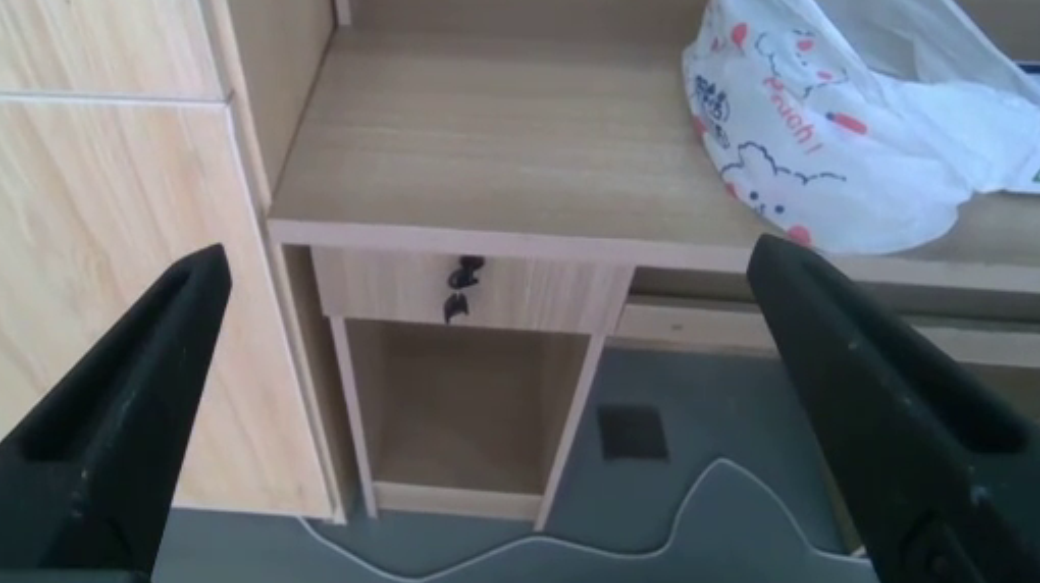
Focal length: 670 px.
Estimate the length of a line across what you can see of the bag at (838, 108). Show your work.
Real span ≈ 24.5 cm
Endpoints: (735, 195), (959, 8)
Span in pixels = √((959 − 735)² + (195 − 8)²) = 292 px
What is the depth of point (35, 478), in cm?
7.8
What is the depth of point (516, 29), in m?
0.683
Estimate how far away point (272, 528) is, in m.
0.969
